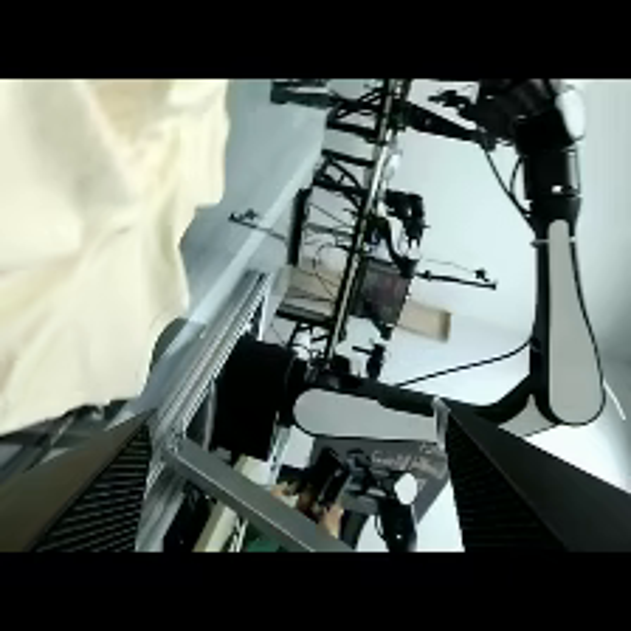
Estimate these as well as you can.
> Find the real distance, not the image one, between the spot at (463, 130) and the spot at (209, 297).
2096mm
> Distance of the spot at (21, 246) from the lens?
322mm
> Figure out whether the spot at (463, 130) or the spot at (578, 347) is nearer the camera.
The spot at (578, 347)
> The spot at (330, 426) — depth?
742mm
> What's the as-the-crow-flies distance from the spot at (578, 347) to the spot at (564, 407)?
70mm
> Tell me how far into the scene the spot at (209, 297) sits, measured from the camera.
677mm
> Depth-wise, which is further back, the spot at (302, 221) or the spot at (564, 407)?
The spot at (302, 221)
